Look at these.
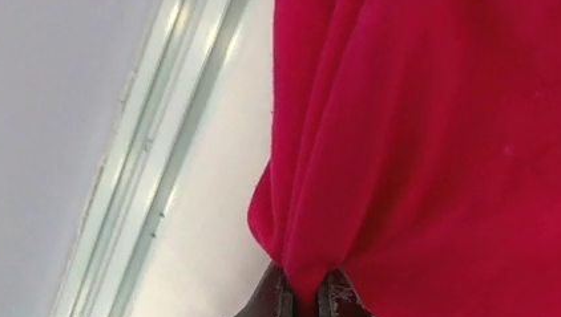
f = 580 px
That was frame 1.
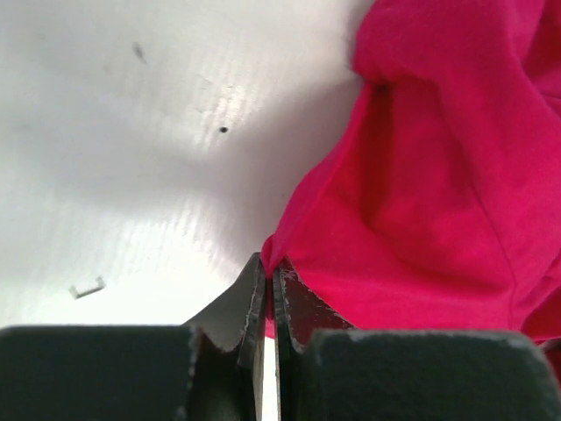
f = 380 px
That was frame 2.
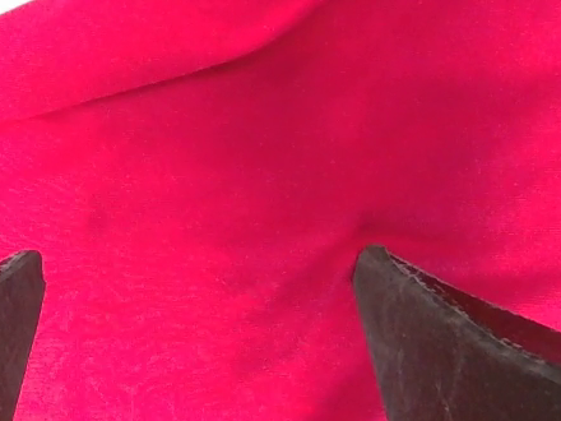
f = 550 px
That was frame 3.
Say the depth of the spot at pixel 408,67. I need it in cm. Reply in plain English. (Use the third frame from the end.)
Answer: The distance between the lens and the spot at pixel 408,67 is 16.2 cm.
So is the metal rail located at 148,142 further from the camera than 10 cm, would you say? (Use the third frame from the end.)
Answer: Yes
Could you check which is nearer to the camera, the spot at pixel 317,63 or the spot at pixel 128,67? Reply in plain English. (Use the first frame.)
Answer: The spot at pixel 317,63 and the spot at pixel 128,67 differ in depth, and the closer of them is the spot at pixel 317,63.
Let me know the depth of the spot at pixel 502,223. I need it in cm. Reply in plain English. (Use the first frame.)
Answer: The spot at pixel 502,223 is at a depth of 17.3 cm.
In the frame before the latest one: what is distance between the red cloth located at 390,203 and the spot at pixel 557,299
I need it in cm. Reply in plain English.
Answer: The direct distance between the red cloth located at 390,203 and the spot at pixel 557,299 works out to 16.8 cm.
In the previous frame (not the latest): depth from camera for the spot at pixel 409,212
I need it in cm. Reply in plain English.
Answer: Measured from the camera, the spot at pixel 409,212 is 18.4 cm away.
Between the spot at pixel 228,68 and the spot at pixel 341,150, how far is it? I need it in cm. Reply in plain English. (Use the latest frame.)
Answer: distance from the spot at pixel 341,150 to the spot at pixel 228,68 is roughly 3.7 cm
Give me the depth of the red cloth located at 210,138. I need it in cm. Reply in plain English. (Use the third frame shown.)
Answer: The photo places the red cloth located at 210,138 at a depth of 15.4 cm.
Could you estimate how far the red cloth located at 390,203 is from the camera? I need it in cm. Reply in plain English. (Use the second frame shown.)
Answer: The depth at the red cloth located at 390,203 is 18.4 cm.
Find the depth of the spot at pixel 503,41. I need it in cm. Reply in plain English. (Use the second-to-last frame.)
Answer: The spot at pixel 503,41 appears at a camera distance of 15.9 cm.
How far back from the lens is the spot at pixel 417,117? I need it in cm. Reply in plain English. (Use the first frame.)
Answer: The spot at pixel 417,117 appears at a camera distance of 16.5 cm.
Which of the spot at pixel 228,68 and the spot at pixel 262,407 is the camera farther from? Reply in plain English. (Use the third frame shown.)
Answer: Of the spot at pixel 228,68 and the spot at pixel 262,407, the more remote from the camera is the spot at pixel 262,407.
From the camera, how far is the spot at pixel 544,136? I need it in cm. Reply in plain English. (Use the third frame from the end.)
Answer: The estimated depth of the spot at pixel 544,136 from the camera is 16.8 cm.
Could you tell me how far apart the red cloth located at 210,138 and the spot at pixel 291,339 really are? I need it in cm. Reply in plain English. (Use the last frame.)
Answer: The segment joining the red cloth located at 210,138 and the spot at pixel 291,339 has a length of 6.5 cm.
